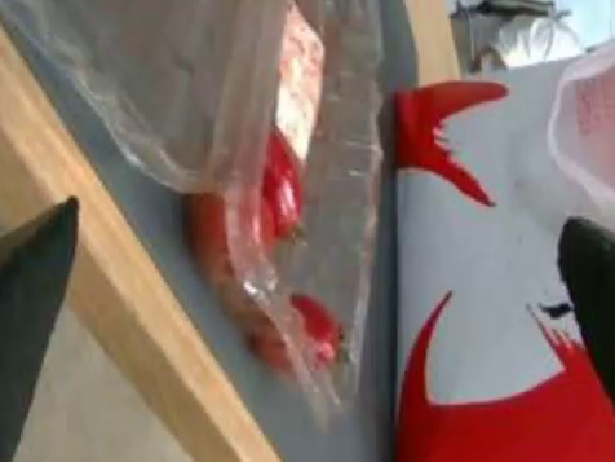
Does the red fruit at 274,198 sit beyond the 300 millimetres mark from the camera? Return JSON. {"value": false}
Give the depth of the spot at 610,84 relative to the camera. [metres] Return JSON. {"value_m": 0.367}
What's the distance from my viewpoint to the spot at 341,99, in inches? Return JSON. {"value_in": 11.2}
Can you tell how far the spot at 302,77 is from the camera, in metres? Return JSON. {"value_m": 0.266}
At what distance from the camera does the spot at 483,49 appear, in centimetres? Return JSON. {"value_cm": 211.4}
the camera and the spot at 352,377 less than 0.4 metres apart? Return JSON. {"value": true}
